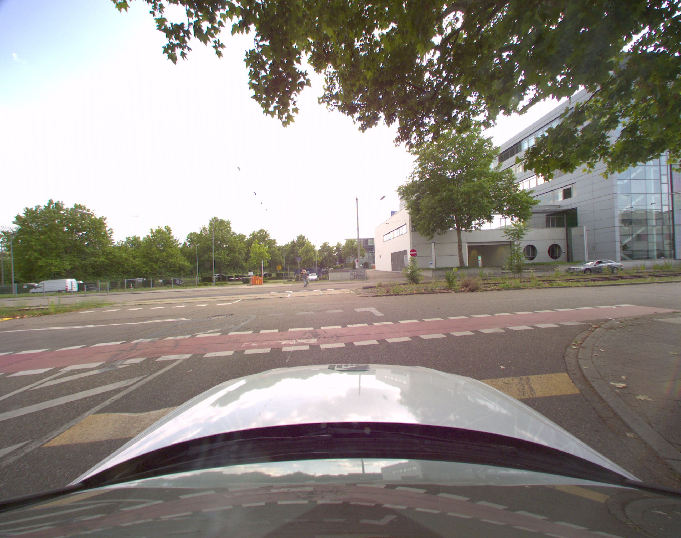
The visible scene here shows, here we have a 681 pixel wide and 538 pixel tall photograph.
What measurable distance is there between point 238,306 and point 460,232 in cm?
3507

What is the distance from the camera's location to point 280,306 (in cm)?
1085

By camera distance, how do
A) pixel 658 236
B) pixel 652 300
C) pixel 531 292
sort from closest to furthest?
pixel 652 300
pixel 531 292
pixel 658 236

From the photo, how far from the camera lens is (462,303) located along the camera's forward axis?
964 cm

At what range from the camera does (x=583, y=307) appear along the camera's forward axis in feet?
25.6

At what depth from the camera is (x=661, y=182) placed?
33.6 metres

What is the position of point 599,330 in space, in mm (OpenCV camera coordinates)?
(5281, 1283, 5291)

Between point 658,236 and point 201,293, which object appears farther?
point 658,236

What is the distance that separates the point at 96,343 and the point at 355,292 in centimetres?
1158

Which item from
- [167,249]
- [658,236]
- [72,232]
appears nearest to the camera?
[658,236]

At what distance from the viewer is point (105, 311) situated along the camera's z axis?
1180cm

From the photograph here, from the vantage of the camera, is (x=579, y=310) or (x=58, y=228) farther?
(x=58, y=228)

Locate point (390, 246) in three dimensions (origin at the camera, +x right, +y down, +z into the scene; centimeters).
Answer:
(844, -381, 4729)

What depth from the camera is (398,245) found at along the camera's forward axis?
140 feet

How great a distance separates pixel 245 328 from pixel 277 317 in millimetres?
1442

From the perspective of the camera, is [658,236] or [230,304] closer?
[230,304]

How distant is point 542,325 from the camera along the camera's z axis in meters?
5.93

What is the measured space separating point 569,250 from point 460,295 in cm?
4069

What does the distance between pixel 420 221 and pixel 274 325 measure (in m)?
29.5

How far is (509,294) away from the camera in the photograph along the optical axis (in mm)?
11513

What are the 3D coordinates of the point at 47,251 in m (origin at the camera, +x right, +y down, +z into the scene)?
(-48.63, -2.55, 41.59)

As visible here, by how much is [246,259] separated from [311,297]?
232 feet

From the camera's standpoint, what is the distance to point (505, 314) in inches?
289
